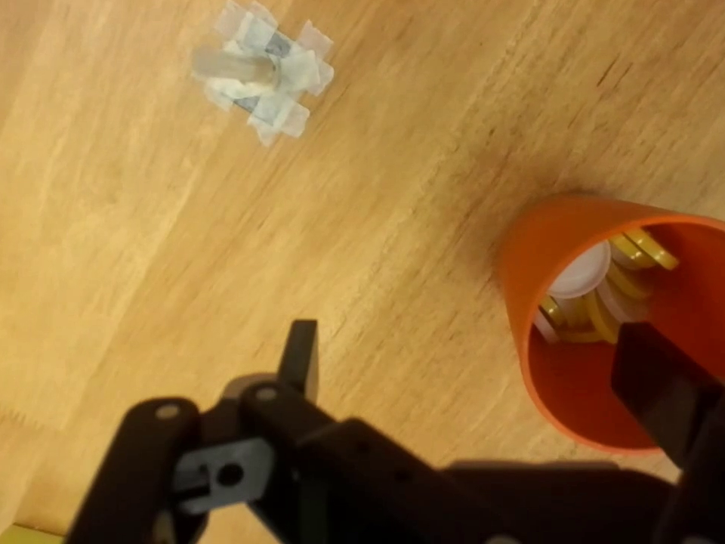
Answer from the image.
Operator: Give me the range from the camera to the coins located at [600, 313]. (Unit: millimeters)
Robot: 207 mm
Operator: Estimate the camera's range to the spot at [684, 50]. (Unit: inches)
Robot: 8.4 in
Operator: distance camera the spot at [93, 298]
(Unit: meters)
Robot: 0.252 m
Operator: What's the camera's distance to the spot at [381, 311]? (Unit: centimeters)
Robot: 25.1 cm
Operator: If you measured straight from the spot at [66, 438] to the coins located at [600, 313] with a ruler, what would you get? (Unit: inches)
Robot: 10.1 in
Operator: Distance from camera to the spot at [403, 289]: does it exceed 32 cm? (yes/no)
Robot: no
